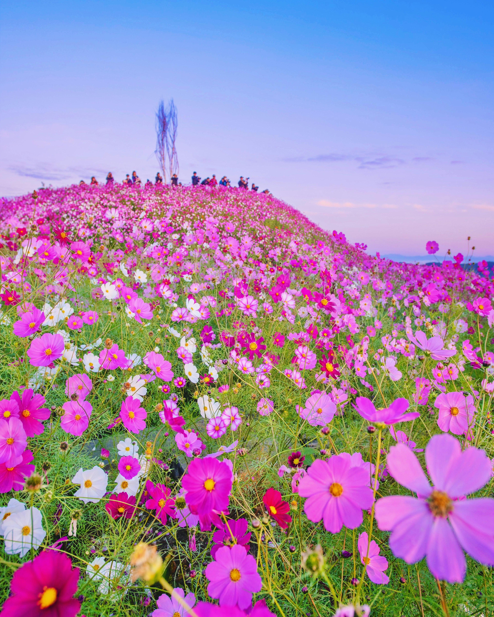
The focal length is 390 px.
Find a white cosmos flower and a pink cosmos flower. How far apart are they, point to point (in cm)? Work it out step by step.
White cosmos flower: pixel (91, 484), depth ≈ 61.3 cm
Pink cosmos flower: pixel (335, 493), depth ≈ 37.6 cm
Difference across the image ≈ 34.8 cm
Depth difference = 61.3 - 37.6 = 23.7 cm
Straight-line distance = sqrt(difference across the image^2 + depth difference^2) = sqrt(34.8^2 + 23.7^2) = 42.1 cm
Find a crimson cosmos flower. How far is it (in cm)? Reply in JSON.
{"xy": [277, 507], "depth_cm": 50.8}
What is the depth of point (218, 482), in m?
0.42
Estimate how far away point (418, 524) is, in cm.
28.7
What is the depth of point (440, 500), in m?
0.29
